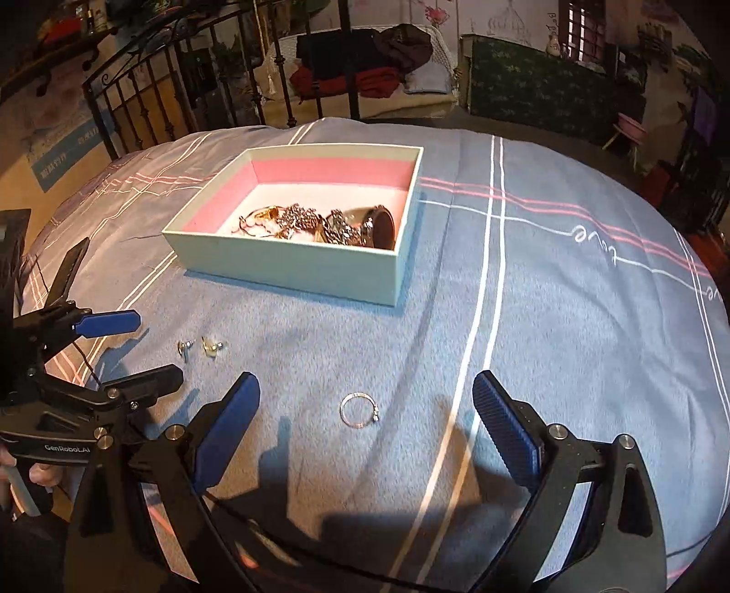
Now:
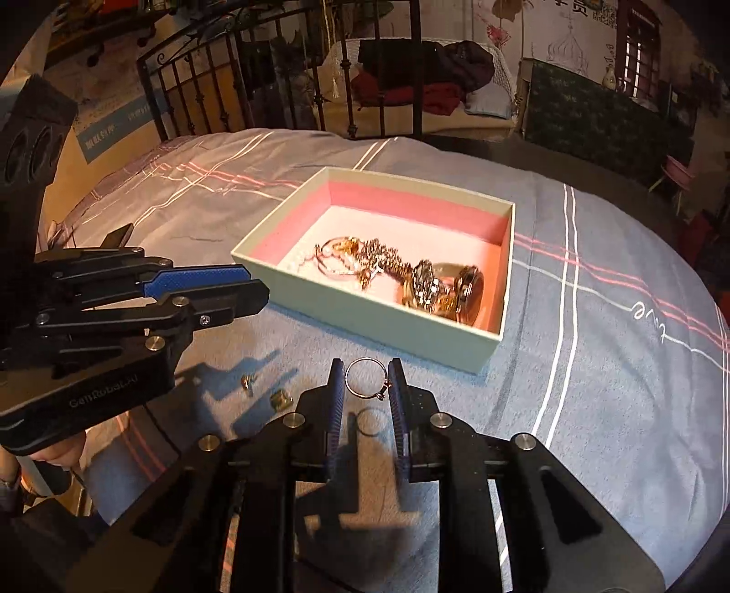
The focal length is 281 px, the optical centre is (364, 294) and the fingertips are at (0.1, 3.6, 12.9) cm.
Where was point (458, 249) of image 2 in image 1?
[371, 199]
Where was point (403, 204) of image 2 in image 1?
[319, 169]
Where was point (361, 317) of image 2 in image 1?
[276, 264]
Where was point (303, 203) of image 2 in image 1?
[229, 183]
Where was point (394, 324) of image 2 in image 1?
[304, 264]
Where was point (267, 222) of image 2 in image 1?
[194, 202]
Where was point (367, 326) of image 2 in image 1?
[283, 274]
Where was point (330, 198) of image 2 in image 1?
[256, 177]
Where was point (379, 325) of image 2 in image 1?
[292, 269]
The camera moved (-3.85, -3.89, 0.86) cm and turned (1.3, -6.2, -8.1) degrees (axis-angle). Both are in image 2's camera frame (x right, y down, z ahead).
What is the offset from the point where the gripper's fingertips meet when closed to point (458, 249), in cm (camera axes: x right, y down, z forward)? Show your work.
In image 1: (371, 199)
Lens distortion: too large to triangulate
Depth by eye ~ 25.5 cm
Right of the camera ~ 8.9 cm
Down from the camera ~ -4.3 cm
Offset = (right, down, depth) - fingertips = (8.9, -4.3, 25.5) - (0.1, 3.6, 12.9) = (8.8, -7.9, 12.6) cm
Between the fingers? no
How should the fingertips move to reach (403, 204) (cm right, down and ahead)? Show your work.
In image 1: (319, 169)
Lens distortion: too large to triangulate
Depth by eye ~ 27.7 cm
Right of the camera ~ 4.0 cm
Down from the camera ~ -9.2 cm
Offset = (right, down, depth) - fingertips = (4.0, -9.2, 27.7) - (0.1, 3.6, 12.9) = (3.9, -12.8, 14.8) cm
Between the fingers? no
